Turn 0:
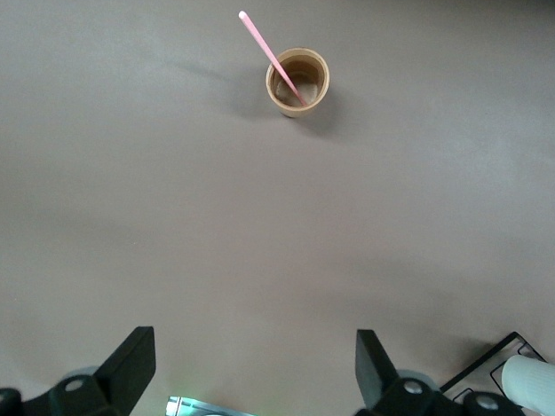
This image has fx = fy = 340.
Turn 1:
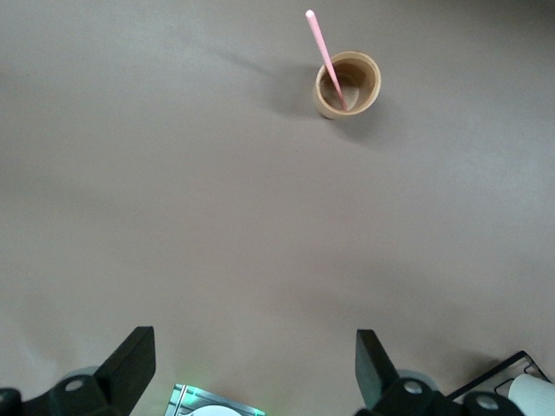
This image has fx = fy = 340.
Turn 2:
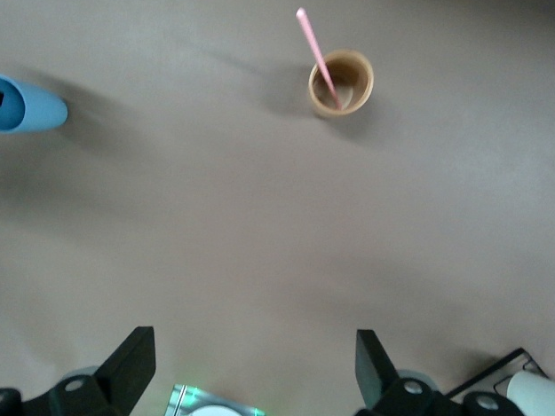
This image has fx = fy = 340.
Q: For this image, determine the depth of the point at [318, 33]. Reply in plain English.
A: Its depth is about 545mm.
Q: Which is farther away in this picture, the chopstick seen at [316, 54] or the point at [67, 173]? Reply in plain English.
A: The farther one is the point at [67, 173].
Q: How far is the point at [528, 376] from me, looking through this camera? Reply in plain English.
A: I'd say 587mm.
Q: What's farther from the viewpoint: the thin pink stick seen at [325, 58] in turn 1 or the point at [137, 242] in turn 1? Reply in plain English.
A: My answer is the point at [137, 242] in turn 1.
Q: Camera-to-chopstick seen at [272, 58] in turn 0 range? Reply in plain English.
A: I'd say 425mm.
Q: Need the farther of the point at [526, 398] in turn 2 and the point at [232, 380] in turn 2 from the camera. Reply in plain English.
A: Farther: the point at [232, 380] in turn 2
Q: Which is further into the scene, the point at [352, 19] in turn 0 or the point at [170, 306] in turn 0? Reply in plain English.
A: I'd go with the point at [170, 306] in turn 0.
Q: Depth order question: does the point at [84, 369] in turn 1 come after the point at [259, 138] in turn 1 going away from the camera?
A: Yes.
